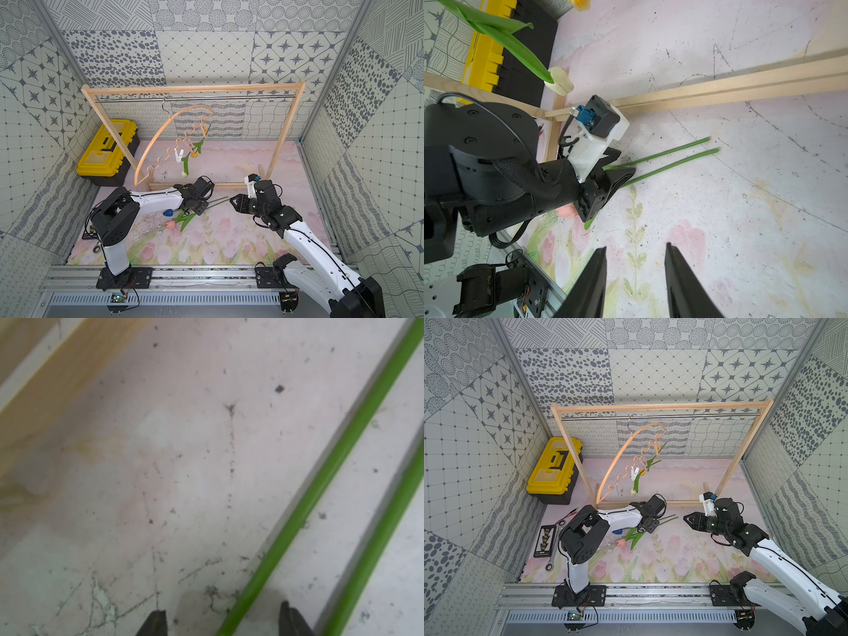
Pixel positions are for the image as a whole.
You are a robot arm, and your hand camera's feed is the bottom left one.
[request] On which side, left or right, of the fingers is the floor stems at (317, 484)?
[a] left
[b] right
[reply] b
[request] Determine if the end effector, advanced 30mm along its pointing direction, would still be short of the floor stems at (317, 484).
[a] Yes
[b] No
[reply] b
